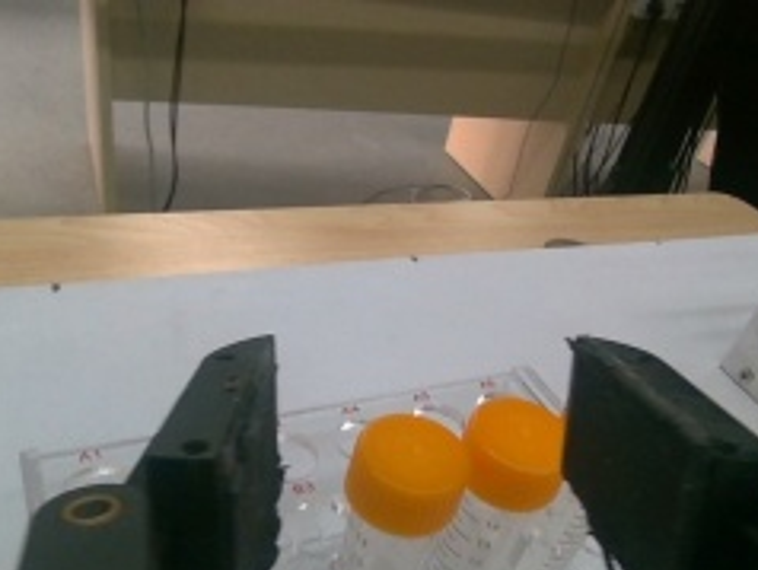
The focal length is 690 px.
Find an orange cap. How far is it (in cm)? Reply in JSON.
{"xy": [406, 466], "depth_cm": 11.8}
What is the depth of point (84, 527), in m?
0.068
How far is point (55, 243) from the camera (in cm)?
39.7
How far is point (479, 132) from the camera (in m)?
2.140
